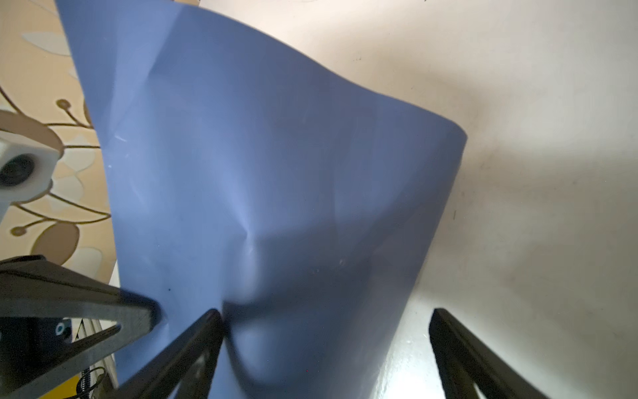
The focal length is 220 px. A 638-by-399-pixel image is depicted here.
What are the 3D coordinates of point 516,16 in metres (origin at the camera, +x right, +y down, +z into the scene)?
(0.120, -0.106, 0.141)

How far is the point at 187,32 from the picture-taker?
6.9cm

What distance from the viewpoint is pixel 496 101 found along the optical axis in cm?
13.8

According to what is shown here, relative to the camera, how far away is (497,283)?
0.400ft

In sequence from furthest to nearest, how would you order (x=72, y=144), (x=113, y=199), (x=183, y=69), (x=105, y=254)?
(x=105, y=254)
(x=72, y=144)
(x=113, y=199)
(x=183, y=69)

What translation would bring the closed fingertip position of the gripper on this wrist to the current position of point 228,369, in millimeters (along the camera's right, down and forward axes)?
(-43, 23, 6)

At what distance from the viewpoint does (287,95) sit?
7.2 centimetres

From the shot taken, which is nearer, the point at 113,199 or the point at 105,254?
the point at 113,199

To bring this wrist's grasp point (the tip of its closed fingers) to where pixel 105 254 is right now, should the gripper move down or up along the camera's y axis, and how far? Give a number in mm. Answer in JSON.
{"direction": "down", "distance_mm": 79}

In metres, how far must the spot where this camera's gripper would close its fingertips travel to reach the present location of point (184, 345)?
0.051

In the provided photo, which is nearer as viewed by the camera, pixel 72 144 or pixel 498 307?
pixel 498 307

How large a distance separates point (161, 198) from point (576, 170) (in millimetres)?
199

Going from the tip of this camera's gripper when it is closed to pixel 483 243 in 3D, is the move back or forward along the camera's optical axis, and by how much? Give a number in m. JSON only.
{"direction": "forward", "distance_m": 0.034}

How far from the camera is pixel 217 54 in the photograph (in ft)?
0.226

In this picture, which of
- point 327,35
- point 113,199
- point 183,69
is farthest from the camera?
point 327,35

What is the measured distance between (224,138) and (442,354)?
0.101 meters

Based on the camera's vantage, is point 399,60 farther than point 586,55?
Yes

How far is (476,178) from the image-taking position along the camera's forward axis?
0.136 meters

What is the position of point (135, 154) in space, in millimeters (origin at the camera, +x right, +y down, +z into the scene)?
(-77, -15, 89)

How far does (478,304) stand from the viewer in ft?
0.409

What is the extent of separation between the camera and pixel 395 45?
0.612 ft

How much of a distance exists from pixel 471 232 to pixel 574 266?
1.71 inches

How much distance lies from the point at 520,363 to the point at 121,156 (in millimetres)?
206

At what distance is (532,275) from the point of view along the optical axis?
0.115 m

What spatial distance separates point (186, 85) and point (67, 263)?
0.654 metres

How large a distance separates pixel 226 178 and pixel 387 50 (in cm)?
18.2

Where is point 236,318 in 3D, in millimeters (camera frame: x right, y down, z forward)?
(-39, 50, 95)
